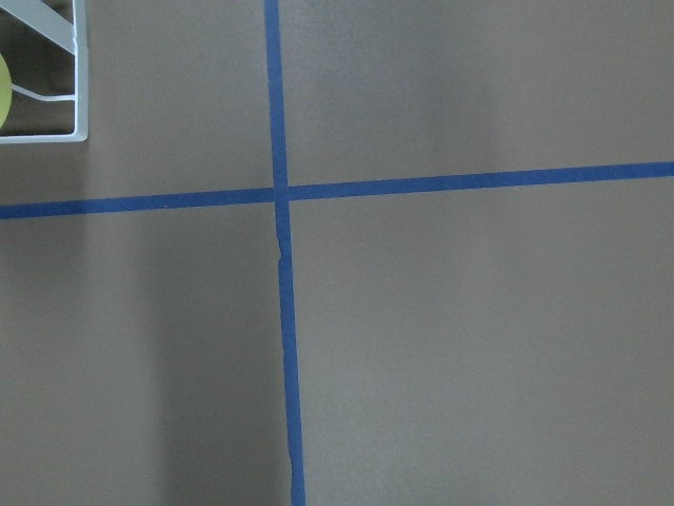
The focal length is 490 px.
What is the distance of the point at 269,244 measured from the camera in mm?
339

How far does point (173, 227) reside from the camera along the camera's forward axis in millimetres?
341

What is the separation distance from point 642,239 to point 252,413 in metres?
0.294

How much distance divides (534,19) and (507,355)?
0.230 meters

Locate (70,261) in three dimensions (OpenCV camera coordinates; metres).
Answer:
(-0.190, 0.007, 0.344)

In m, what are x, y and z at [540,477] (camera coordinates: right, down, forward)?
(0.139, 0.155, 0.334)

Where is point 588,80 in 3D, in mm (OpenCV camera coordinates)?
(170, -116, 330)

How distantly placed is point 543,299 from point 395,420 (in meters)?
0.131

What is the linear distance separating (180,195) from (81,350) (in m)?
0.131

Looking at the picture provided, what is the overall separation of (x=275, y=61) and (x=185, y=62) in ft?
0.205

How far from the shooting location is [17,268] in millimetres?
345

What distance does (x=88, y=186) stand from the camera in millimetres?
343

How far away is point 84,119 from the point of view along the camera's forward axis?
33.8 centimetres

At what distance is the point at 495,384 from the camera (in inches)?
13.18

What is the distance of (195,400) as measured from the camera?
0.342 metres

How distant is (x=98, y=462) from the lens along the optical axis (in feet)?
1.130

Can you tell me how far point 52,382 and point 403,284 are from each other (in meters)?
0.259

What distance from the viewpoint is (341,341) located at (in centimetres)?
33.8
